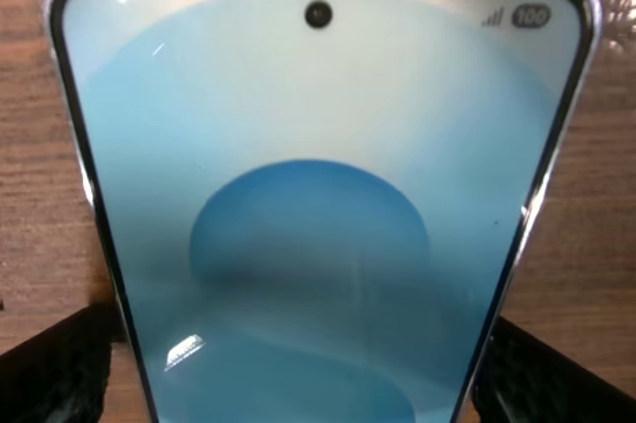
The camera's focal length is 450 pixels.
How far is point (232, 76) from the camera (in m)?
0.061
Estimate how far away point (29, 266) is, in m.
0.089
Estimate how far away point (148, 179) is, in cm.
6.9
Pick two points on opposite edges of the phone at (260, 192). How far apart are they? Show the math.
Physical size ≈ 7.2 cm
Edges: (86, 192), (542, 192)
Apparent size = 542 − 86 = 456 px
